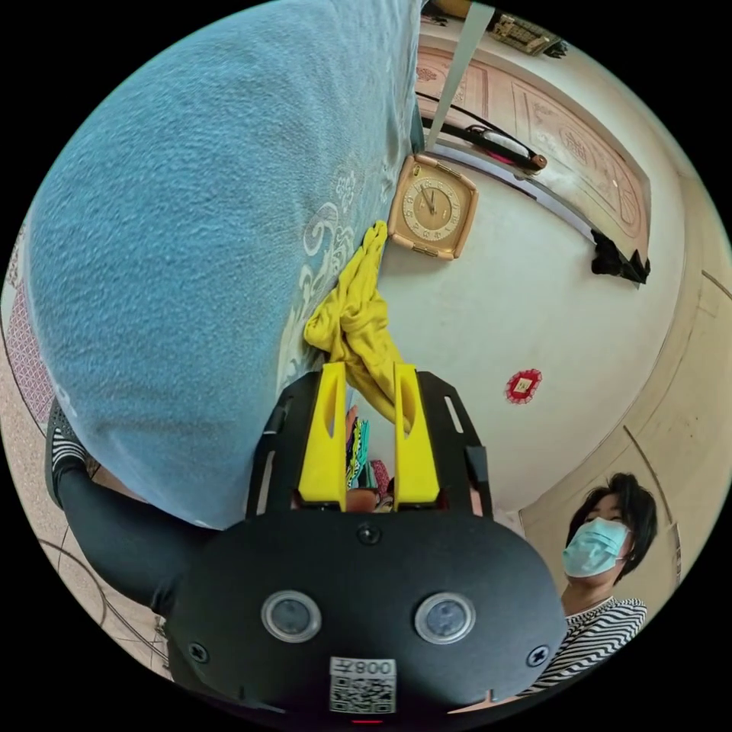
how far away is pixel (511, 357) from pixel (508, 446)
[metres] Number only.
1.15
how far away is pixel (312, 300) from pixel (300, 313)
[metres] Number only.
0.04
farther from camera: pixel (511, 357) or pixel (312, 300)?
pixel (511, 357)
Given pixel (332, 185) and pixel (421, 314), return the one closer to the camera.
pixel (332, 185)
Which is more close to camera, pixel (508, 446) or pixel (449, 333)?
pixel (449, 333)
